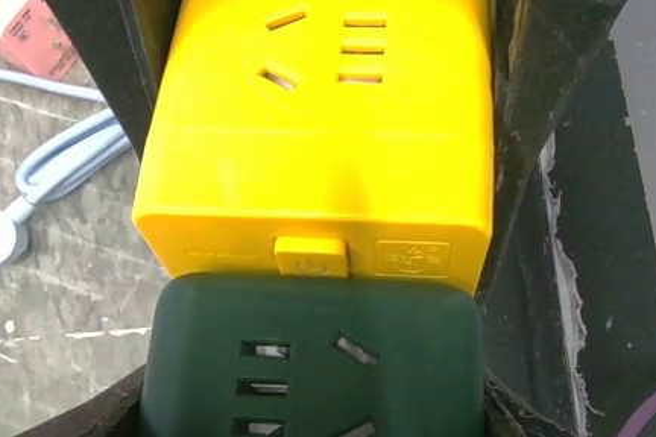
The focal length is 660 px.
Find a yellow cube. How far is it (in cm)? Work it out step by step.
Location: (316, 163)
Edges: (156, 106), (493, 125)
Size in the image = √((493 - 156)² + (125 - 106)²) = 338 px
True size ≈ 5.6 cm
Depth = focal length × true size / size in the image = 660 × 5.6 / 338 = 10.9 cm
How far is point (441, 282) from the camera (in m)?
0.114
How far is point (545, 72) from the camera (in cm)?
10.8
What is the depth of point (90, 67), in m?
0.119
